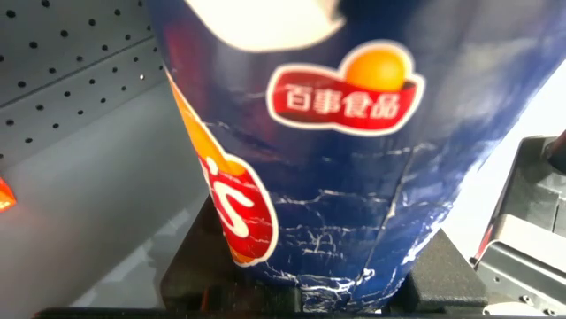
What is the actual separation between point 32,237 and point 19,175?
0.066m

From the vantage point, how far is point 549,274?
359 millimetres

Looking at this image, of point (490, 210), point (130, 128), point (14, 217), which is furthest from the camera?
point (490, 210)

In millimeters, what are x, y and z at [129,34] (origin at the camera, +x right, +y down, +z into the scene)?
(-151, -128, 284)

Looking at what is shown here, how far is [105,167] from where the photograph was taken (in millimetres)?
271

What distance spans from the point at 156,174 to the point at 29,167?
0.371 feet

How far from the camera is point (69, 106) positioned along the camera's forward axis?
27.4cm

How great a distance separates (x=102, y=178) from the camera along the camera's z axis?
10.41 inches

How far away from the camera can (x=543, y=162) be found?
1.497ft

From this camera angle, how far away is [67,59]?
0.830ft

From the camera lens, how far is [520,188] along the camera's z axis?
1.438ft

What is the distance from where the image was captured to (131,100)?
0.321 meters

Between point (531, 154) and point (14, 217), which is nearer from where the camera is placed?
point (14, 217)

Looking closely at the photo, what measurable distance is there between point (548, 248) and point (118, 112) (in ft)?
1.806

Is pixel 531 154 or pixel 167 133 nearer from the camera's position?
pixel 167 133

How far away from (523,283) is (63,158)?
556 millimetres

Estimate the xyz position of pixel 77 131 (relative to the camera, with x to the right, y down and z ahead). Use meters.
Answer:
(-0.207, -0.032, 0.290)

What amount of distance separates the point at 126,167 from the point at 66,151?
0.200 feet

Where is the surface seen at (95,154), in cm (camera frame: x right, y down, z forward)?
(-18.1, -0.8, 27.7)

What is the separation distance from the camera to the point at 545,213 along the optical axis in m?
0.408

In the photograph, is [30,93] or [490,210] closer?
[30,93]

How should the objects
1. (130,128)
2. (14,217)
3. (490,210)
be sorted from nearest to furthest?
1. (14,217)
2. (130,128)
3. (490,210)

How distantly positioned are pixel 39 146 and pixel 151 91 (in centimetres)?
12.0
